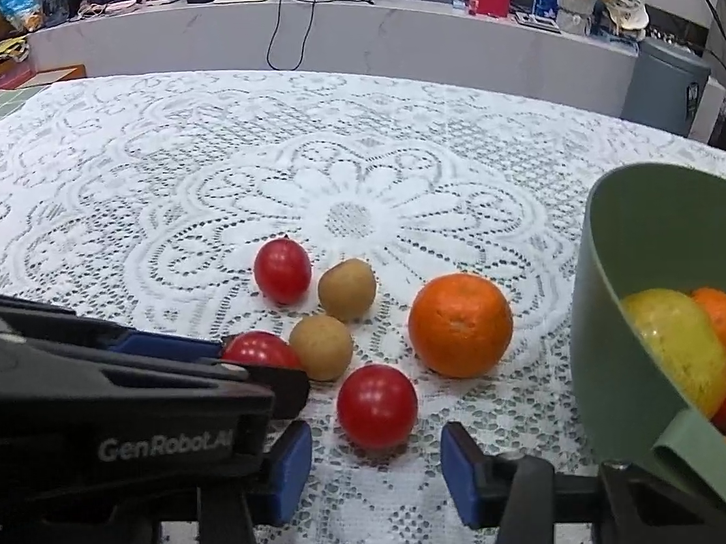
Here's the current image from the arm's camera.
Question: Any idea how wide the orange located at (458, 326) is in millimeters? Number only.
Answer: 43

Question: Report the point-to-point distance between the green bowl located at (658, 226) and the orange located at (458, 326). [millimeters] Number only.
Answer: 124

